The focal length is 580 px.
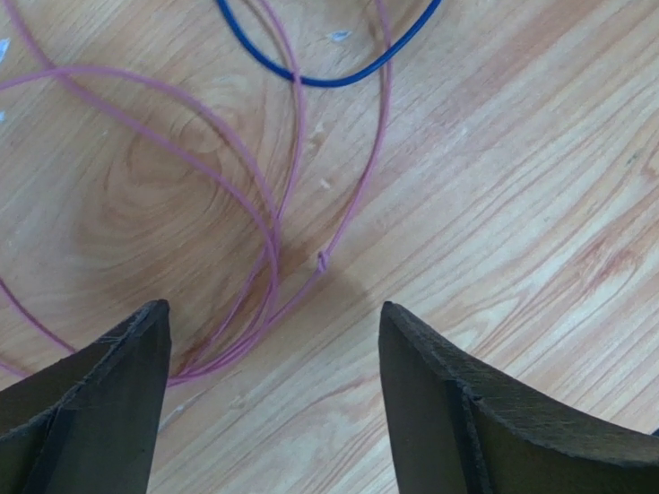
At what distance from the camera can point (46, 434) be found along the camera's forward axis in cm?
6.8

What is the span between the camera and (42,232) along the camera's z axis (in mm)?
138

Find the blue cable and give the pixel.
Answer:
(329,82)

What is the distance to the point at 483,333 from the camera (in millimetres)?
172

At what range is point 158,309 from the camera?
135 mm

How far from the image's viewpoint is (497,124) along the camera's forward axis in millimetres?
155

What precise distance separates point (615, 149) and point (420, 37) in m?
0.063

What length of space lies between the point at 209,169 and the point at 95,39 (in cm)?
4.0

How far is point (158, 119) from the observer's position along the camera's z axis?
136 millimetres

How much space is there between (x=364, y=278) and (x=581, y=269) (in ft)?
0.209

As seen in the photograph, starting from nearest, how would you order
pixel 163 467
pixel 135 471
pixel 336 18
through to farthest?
pixel 135 471, pixel 336 18, pixel 163 467

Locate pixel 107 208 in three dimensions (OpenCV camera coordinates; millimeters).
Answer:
(-55, -10, 139)

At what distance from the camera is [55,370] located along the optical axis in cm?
9.4

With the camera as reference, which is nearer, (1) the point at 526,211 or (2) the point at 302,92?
(2) the point at 302,92

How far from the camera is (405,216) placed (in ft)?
0.514

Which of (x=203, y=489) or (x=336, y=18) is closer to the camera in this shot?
(x=336, y=18)

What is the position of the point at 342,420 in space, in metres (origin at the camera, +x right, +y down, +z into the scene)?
(0.004, 0.050, 0.170)

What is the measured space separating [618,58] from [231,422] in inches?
5.60
